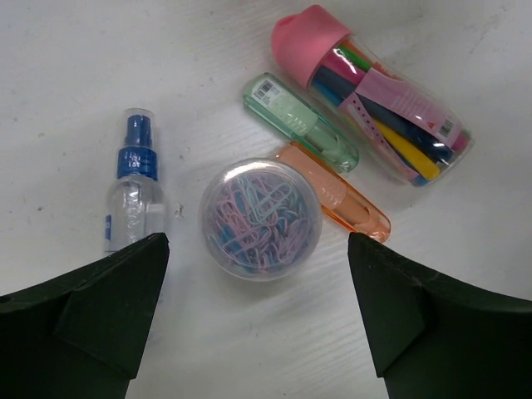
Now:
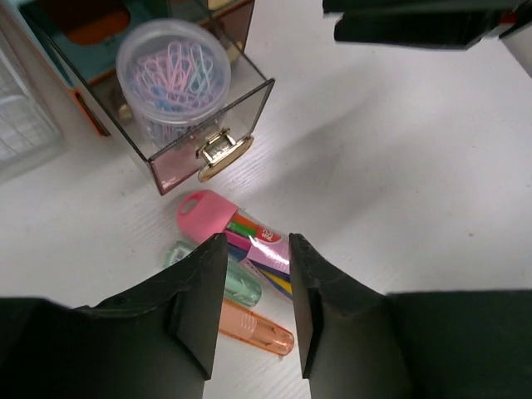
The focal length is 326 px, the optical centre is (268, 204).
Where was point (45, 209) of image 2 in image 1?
[123, 14]
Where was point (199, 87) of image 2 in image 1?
out of view
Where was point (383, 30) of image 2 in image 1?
moved
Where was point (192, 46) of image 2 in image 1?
out of view
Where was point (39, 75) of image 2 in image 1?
out of view
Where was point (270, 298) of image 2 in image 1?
[367, 174]
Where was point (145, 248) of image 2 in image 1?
[225, 79]
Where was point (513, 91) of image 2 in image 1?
out of view
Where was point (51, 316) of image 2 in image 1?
on the gripper
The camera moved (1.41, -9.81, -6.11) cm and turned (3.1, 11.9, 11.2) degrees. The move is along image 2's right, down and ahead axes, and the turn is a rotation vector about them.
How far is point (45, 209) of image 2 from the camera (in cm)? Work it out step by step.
In image 1: (123, 14)
Lens distortion: small
Corrected for the turn = (123, 14) rotated by (-3.1, -11.9, -11.2) degrees = (0, 54)
Parallax in y = 54 - 209 = -155 px
Pixels from centre = 54 - 204 = -150 px
Depth = (focal length * move down - pixels from centre * move ahead) / parallax = (326 * (-9.81) - (-150) * (-6.11)) / (-155) = (-3198.06 - 916.5) / (-155) = -4114.56 / (-155) = 26.5 cm
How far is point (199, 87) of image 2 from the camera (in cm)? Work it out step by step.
In image 1: out of view, so can't triangulate
Estimated depth: about 17.5 cm
